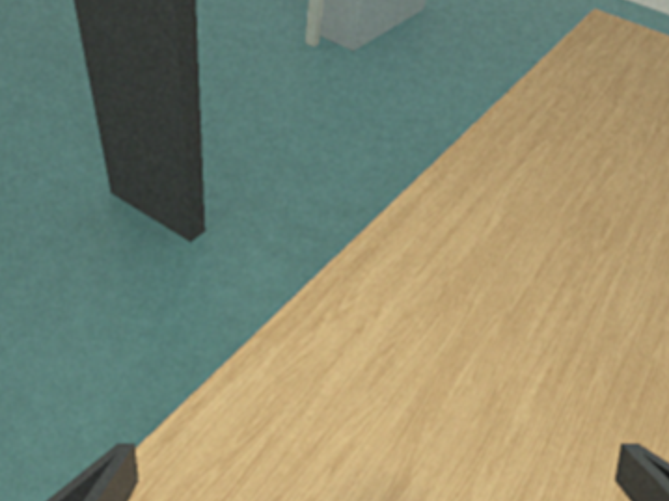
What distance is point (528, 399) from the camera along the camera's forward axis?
1.787ft

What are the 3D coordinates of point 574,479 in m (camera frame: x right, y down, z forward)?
(0.211, 0.201, 0.490)

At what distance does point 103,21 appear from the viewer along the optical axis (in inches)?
60.06

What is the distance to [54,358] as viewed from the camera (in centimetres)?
148.5

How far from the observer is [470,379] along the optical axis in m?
0.553

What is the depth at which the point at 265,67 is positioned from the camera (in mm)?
2746

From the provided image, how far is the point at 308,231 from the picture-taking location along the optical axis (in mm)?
1978

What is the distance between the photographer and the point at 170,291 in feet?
5.591

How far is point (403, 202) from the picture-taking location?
2.425 ft

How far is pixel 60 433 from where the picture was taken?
133.8 centimetres
